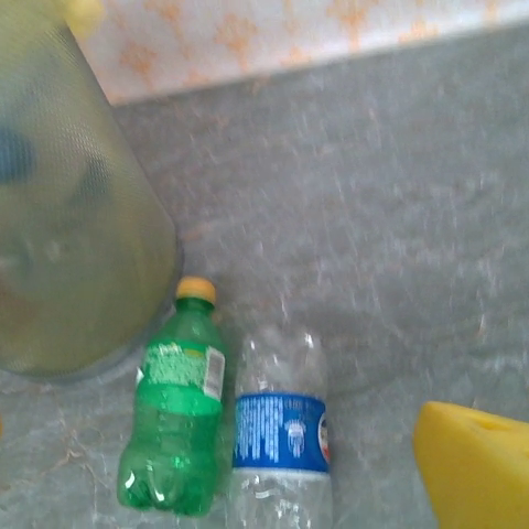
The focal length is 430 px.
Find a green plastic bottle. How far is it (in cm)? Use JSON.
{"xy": [166, 473], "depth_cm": 25.3}
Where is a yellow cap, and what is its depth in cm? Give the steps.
Location: (192, 287)
Opposite edges: (177, 286), (215, 291)
Size in pixels = sqrt((215 - 177)**2 + (291 - 286)**2) = 38 px
True size ~ 3.0 cm
Depth = focal length * true size / size in pixels = 430 * 3.0 / 38 = 33.9 cm
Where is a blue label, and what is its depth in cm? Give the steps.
Location: (282, 429)
Opposite edges: (237, 429), (326, 434)
Size in pixels = sqrt((326 - 237)**2 + (434 - 429)**2) = 89 px
True size ~ 5.2 cm
Depth = focal length * true size / size in pixels = 430 * 5.2 / 89 = 25.1 cm
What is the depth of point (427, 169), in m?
0.374
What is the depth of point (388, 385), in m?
0.286
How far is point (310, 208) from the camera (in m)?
0.392
